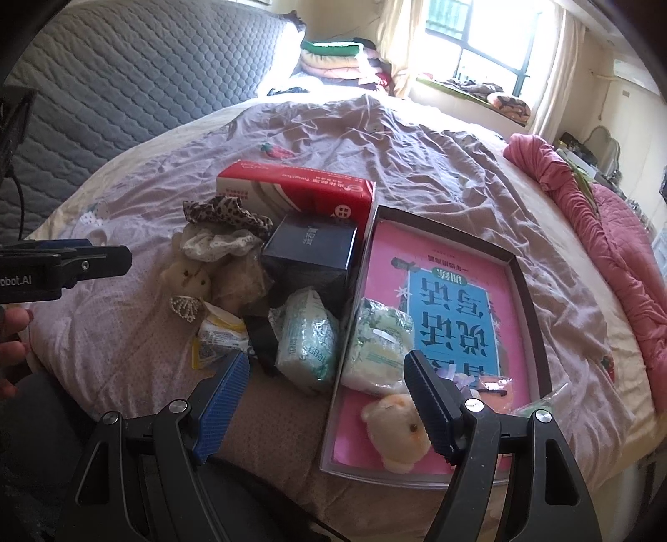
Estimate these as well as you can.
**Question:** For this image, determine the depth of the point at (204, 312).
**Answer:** Roughly 0.215 m.

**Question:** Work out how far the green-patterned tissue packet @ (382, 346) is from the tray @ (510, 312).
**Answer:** Estimated: 0.210 m.

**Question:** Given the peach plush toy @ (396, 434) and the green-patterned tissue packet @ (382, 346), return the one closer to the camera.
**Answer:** Pretty sure it's the peach plush toy.

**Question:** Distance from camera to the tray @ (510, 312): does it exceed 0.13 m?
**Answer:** Yes

